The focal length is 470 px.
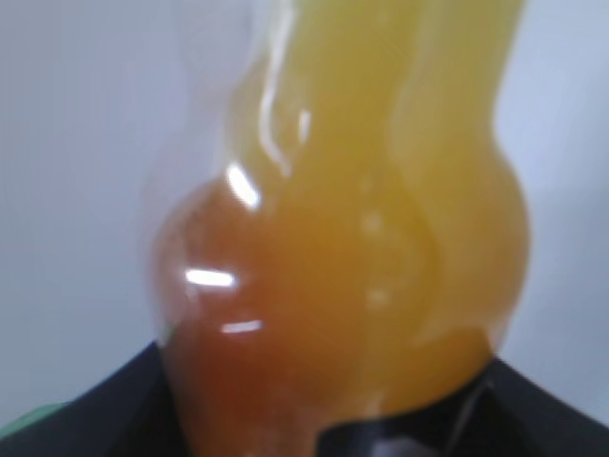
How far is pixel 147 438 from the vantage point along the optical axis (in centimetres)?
6.8

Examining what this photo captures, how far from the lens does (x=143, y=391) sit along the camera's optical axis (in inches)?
3.09

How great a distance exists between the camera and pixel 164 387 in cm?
8.0

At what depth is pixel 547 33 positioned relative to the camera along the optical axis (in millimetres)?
166

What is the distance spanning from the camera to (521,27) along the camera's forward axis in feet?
0.572

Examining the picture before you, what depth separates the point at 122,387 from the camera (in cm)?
8.0

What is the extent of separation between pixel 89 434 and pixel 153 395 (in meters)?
0.013

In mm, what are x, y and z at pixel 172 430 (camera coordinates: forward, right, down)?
(80, -23, 37)

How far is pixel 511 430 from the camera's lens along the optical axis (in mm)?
67

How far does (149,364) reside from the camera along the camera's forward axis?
8.8 cm

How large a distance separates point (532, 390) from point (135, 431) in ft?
0.207

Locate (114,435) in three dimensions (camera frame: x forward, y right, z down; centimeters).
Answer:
(6.6, -2.7, 3.1)

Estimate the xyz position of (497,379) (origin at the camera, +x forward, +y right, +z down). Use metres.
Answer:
(0.082, 0.033, 0.029)

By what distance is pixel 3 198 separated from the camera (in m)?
0.277
